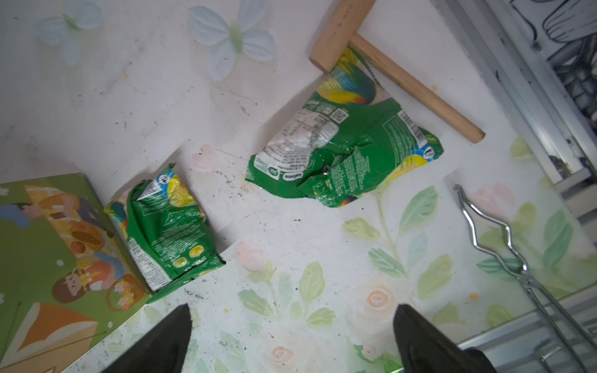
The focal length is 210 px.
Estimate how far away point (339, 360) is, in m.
0.273
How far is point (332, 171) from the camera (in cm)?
18.9
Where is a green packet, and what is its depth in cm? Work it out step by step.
Location: (158, 215)
Endpoints: (138, 183), (189, 281)
Size in pixels = √((189 - 138)² + (281 - 183)²) = 110 px
Actual size ≈ 13.4 cm
Distance from the camera = focal length × actual size / size in pixels = 210 × 13.4 / 110 = 25.6 cm
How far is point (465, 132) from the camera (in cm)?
19.9
